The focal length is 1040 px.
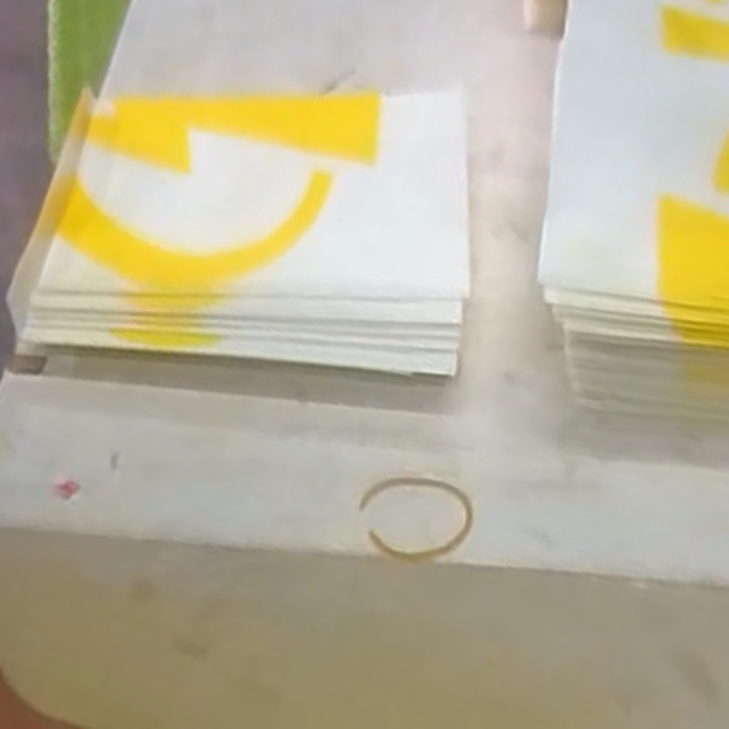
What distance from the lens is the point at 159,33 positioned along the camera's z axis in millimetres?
567

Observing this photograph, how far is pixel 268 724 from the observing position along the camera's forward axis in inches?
13.81

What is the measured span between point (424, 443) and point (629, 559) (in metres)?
0.082

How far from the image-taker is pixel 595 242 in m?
0.368

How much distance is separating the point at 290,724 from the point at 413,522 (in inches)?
3.21

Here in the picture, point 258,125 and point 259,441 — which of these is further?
point 258,125

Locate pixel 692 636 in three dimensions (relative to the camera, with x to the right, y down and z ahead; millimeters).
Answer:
(105, 86, 367)

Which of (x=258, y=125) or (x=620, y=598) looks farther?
(x=258, y=125)

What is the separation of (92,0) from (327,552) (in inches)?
28.71

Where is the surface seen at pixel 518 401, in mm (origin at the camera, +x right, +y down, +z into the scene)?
(59, 13, 421)

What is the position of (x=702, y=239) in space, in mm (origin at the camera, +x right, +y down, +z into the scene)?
(115, -44, 369)

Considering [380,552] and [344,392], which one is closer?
[380,552]

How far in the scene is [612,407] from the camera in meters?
0.394

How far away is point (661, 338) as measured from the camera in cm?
35.8

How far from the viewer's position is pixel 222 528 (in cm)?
38.9

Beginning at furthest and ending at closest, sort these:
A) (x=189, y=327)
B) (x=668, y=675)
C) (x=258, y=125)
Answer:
(x=258, y=125) > (x=189, y=327) > (x=668, y=675)

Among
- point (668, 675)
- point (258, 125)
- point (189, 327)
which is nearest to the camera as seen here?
point (668, 675)

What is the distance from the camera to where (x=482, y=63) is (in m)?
0.541

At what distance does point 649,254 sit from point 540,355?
7.6cm

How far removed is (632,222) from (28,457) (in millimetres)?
246

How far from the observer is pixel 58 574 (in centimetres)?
37.4

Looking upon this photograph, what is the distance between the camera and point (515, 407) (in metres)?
0.419

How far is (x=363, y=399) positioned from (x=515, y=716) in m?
0.127
